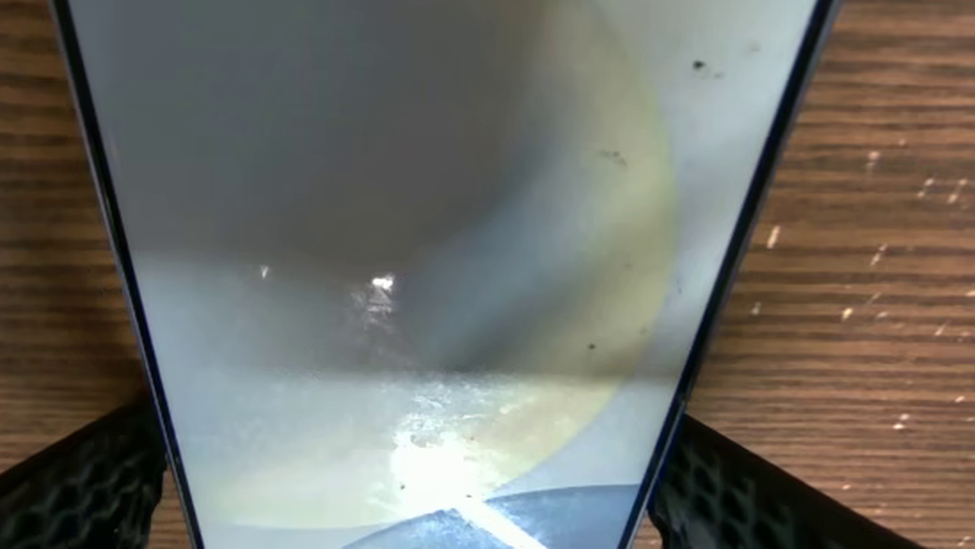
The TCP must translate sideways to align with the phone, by 0.4cm to the right.
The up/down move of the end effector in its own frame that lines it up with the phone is 5.7cm up.
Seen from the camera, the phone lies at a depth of 6.0cm.
